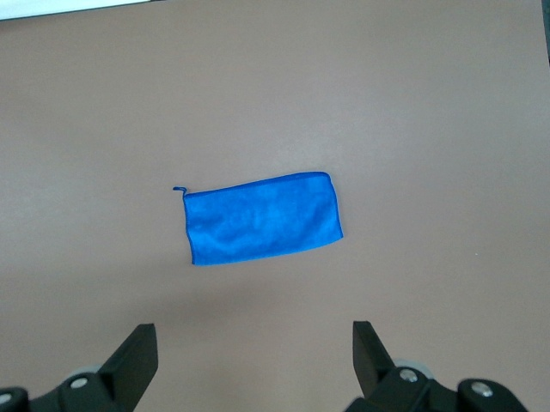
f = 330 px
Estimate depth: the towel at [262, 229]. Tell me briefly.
Approximately 64.6 cm.
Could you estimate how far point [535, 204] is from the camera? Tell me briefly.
Depth: 65.6 cm.
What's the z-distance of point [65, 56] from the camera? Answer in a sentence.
Point [65, 56] sits about 62.2 cm away.
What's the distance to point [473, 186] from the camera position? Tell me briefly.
Somewhere near 65.1 cm.
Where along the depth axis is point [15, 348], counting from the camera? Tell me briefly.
Somewhere near 64.4 cm.
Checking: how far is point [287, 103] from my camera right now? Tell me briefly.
Roughly 63.7 cm.
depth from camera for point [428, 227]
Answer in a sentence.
The camera is 65.3 cm from point [428, 227].
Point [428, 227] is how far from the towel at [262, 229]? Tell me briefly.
~32.6 cm
